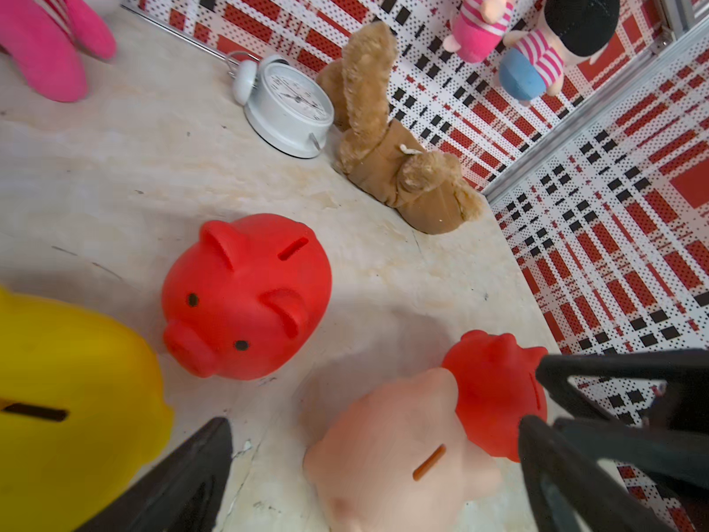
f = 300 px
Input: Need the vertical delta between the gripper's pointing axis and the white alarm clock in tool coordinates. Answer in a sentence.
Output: Jog 86 mm up.
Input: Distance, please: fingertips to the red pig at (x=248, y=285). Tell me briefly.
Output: roughly 115 mm
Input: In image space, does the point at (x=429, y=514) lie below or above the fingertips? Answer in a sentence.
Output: In the picture, the point at (x=429, y=514) is below the fingertips.
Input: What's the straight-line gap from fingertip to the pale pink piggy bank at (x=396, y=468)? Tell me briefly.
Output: My estimate: 109 mm.
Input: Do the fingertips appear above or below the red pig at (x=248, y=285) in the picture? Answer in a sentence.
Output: In the picture, the fingertips are below the red pig at (x=248, y=285).
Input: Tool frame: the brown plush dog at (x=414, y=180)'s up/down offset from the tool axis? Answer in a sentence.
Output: Offset is 3 mm up.
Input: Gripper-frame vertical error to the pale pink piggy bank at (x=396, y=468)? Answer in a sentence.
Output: It's 97 mm down in the gripper's frame.
